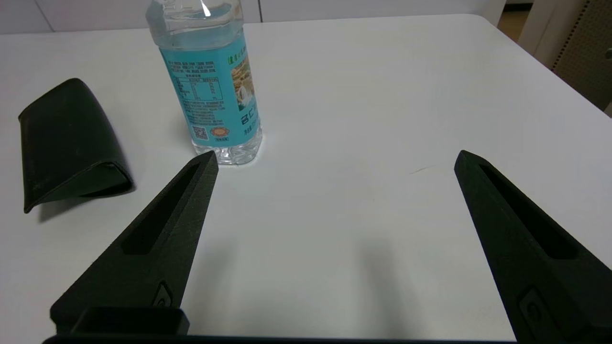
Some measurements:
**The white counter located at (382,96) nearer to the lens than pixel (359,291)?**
No

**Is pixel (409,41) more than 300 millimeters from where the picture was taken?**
Yes

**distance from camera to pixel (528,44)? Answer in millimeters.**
1237

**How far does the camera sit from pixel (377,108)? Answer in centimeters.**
38.1

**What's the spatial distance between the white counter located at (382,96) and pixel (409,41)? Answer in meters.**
0.191

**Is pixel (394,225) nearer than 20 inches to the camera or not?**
Yes

